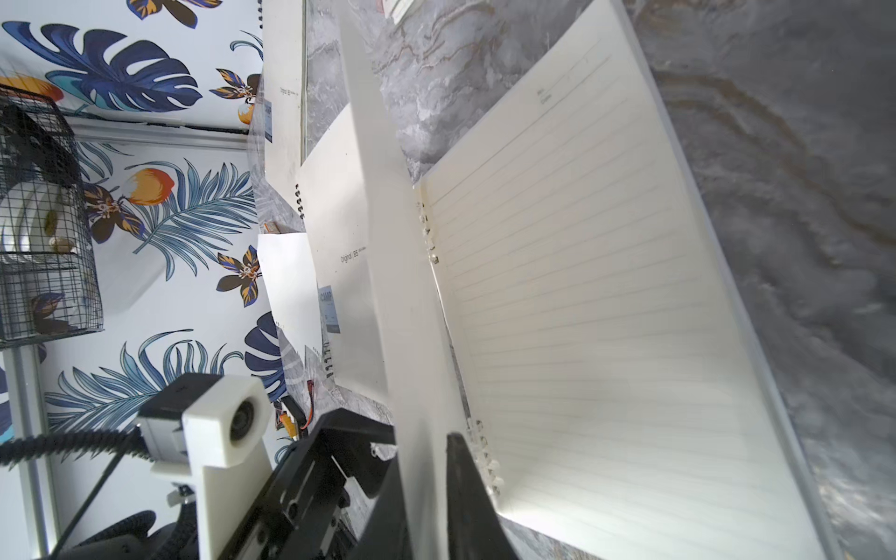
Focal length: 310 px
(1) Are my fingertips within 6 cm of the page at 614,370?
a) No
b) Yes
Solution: a)
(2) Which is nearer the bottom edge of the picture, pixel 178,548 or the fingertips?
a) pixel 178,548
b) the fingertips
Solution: a)
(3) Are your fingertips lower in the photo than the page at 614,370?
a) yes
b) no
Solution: a)
